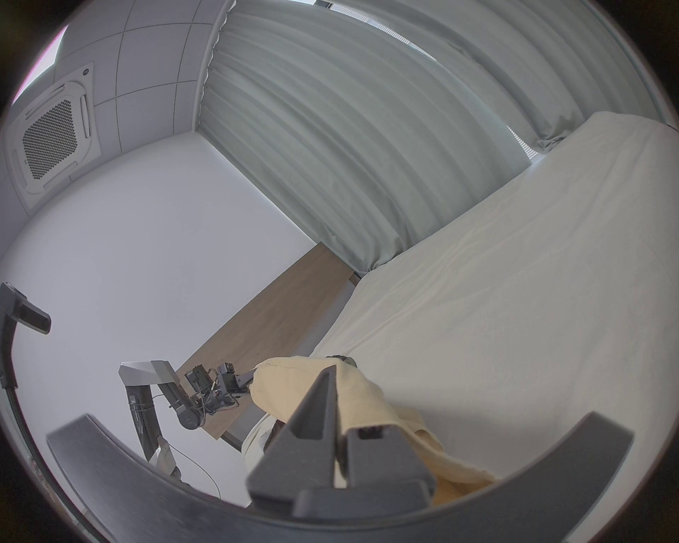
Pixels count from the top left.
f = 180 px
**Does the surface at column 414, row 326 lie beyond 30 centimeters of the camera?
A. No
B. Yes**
B

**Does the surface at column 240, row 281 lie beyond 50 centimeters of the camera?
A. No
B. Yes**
B

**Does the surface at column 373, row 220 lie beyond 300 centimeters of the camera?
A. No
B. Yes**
A

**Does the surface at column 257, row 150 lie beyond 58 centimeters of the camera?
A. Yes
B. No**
A

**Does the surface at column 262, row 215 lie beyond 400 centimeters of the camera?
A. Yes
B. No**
B

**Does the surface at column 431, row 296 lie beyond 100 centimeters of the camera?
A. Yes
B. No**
B

